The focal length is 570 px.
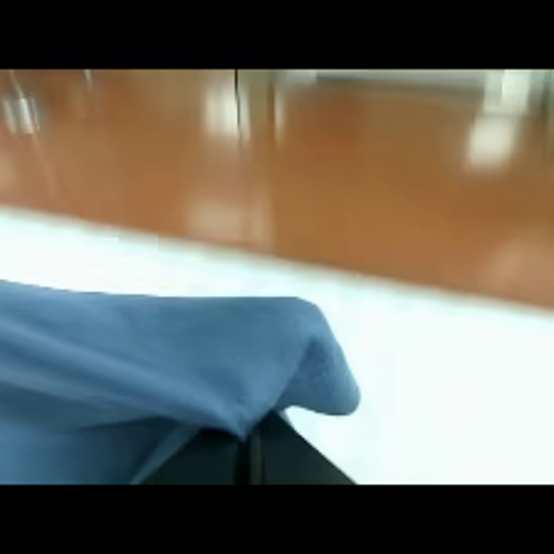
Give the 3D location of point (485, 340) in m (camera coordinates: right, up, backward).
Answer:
(0.331, -0.044, -0.766)

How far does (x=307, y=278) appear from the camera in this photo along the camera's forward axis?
0.877 metres

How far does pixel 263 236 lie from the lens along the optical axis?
93.1 centimetres

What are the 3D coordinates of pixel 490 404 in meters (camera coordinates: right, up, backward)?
(0.312, -0.121, -0.709)

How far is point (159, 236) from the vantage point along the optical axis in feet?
3.137

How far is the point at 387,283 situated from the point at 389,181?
196mm

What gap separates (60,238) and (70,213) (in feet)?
0.175

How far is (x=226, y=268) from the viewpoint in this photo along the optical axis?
906 millimetres

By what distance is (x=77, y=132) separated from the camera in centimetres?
110.9

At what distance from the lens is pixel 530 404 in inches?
27.70

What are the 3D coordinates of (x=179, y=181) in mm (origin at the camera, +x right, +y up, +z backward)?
(-110, 227, -1022)

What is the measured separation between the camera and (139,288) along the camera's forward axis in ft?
2.927

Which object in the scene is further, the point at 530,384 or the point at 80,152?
the point at 80,152

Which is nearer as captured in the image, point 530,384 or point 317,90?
point 530,384

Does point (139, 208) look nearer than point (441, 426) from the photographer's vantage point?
No

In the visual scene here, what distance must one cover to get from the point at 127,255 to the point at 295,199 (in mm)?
297

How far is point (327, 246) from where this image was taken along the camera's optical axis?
35.42 inches

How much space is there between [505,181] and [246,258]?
435mm

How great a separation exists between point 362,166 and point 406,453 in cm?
49.9

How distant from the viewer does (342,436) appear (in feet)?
2.285

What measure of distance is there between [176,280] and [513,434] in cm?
51.7
